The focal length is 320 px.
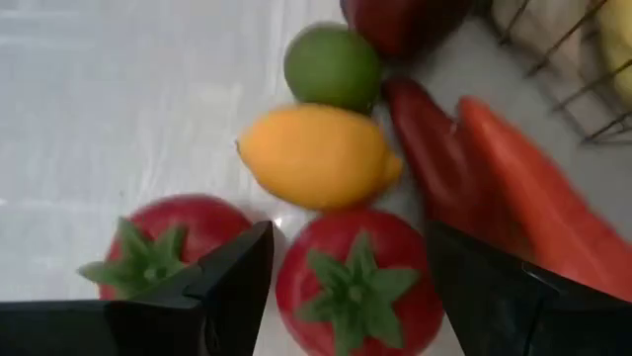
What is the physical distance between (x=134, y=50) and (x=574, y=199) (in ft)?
0.888

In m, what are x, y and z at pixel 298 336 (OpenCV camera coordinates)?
(-0.008, 0.062, 0.127)

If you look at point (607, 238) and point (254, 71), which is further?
point (254, 71)

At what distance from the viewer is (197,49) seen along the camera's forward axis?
0.208 m

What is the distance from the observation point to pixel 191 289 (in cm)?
6.3

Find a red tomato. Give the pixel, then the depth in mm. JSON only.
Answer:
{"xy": [357, 287], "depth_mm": 119}

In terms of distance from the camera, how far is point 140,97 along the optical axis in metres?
0.205

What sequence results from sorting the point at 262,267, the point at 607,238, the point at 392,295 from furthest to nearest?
the point at 607,238
the point at 392,295
the point at 262,267

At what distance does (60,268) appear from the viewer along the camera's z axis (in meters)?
0.188

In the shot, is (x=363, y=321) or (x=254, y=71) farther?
(x=254, y=71)

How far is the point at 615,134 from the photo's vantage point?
0.603 feet

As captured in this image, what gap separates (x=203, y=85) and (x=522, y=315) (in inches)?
7.94

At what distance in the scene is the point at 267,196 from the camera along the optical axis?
18.9 cm

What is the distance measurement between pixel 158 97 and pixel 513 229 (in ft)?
0.715

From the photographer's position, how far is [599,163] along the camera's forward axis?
181 mm

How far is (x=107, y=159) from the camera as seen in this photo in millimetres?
198

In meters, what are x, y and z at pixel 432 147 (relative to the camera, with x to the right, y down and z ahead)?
(0.056, -0.016, 0.157)

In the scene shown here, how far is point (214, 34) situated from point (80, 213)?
0.461ft
